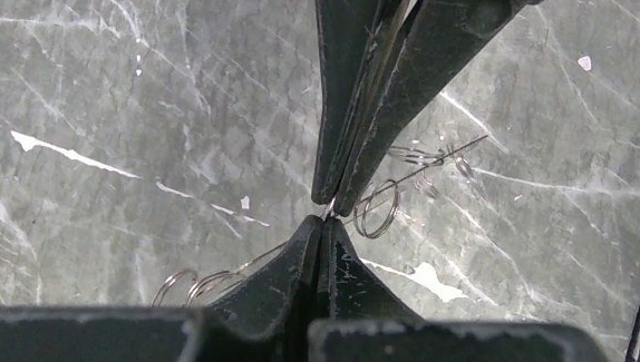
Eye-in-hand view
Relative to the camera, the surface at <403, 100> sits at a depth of 10.6 cm.
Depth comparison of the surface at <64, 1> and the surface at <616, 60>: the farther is the surface at <64, 1>.
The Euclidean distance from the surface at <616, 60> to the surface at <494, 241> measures 14.6 cm.
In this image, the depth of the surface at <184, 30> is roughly 34.3 cm.
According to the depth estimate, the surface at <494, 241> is 30.0 cm from the camera.
